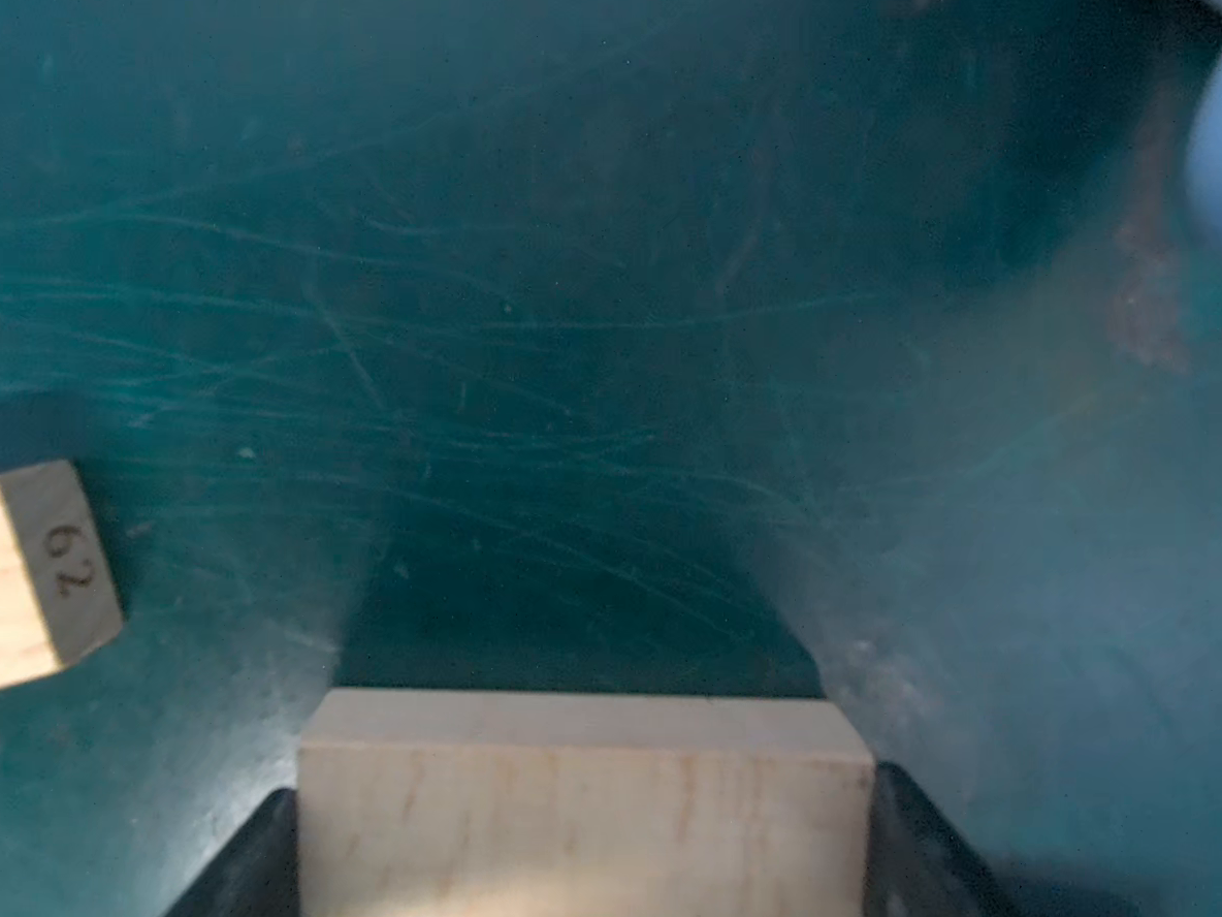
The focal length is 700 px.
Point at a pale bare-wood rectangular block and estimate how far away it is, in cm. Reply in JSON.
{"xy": [489, 810], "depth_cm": 8.6}
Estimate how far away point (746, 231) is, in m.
0.097
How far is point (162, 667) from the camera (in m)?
0.103
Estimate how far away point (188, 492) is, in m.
0.100
